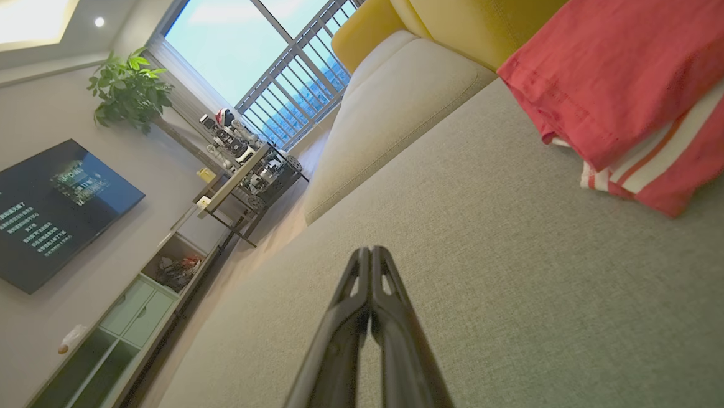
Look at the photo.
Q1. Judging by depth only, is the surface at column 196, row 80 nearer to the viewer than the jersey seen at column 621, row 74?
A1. nope

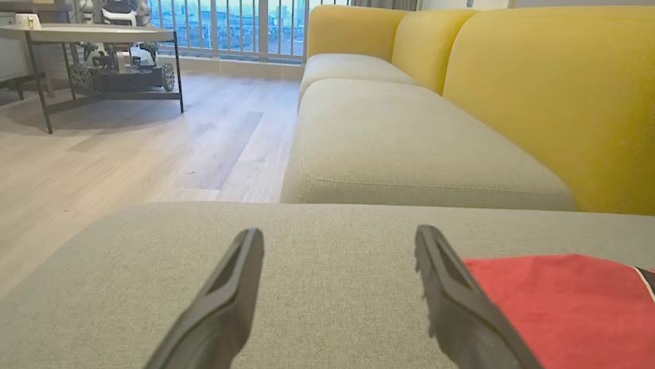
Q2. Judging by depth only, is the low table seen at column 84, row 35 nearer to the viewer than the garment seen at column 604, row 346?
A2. nope

